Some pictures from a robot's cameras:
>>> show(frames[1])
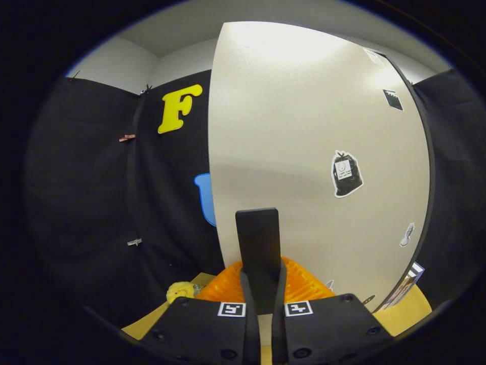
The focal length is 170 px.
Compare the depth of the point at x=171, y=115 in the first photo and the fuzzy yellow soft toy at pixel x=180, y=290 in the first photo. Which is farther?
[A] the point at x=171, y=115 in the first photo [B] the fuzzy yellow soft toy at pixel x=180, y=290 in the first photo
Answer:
A
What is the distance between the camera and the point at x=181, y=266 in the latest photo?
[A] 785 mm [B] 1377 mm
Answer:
A
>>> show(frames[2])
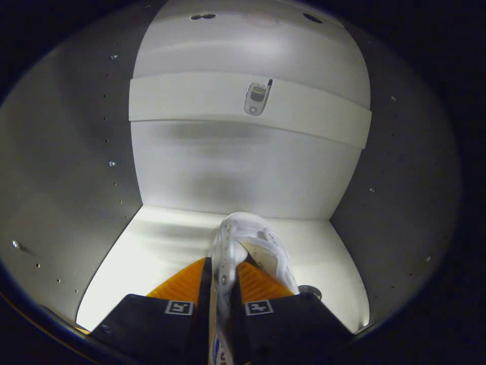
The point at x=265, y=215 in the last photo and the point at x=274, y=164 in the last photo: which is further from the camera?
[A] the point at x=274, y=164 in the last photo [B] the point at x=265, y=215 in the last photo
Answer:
B
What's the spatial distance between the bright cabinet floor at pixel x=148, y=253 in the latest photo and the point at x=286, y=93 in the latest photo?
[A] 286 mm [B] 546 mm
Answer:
A
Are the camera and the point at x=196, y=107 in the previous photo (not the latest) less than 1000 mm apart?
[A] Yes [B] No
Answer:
A
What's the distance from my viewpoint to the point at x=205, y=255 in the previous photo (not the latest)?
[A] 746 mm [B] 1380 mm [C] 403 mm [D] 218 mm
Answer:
A
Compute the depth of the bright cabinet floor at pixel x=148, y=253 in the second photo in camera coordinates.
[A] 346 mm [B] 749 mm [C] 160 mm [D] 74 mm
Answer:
C
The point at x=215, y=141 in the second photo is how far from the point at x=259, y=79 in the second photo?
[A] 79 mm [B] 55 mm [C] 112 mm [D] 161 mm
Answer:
C
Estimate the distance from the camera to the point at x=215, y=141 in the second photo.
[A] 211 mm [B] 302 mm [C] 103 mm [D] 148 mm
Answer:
A
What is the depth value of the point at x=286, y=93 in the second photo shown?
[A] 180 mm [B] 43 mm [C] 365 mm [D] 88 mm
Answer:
A
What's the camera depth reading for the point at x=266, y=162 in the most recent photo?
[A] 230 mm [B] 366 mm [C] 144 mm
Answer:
A
